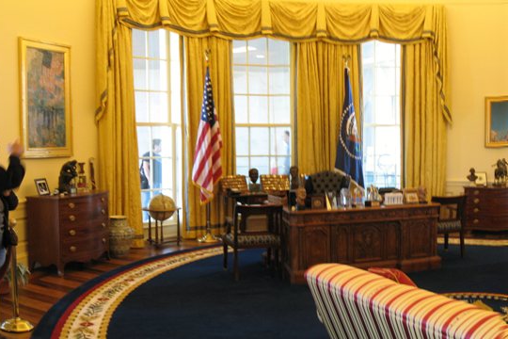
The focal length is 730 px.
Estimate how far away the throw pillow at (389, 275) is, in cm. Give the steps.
Edges: (369, 267), (416, 286)
Physical size ≈ 25.0 cm
Apparent size = √((416 - 369)² + (286 - 267)²) = 51 px
Distance from the camera = focal length · physical size / apparent size = 730 · 25.0 / 51 = 357.8 cm
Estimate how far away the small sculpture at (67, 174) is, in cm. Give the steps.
Edges: (71, 160), (64, 193)
Physical size ≈ 35.7 cm
Apparent size = √((71 - 64)² + (193 - 160)²) = 34 px
Distance from the camera = focal length · physical size / apparent size = 730 · 35.7 / 34 = 766.5 cm
